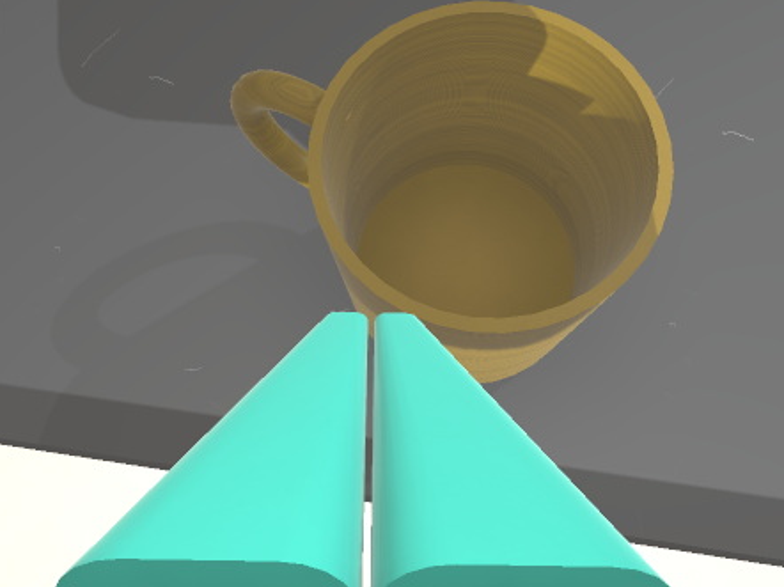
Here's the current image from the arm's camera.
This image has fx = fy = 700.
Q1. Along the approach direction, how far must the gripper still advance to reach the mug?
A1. Still 12.6 centimetres.

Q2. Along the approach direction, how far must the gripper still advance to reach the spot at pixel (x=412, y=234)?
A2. Still 11.0 centimetres.

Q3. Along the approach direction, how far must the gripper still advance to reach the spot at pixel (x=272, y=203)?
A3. Still 12.5 centimetres.

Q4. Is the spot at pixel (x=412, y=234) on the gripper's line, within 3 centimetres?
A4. No

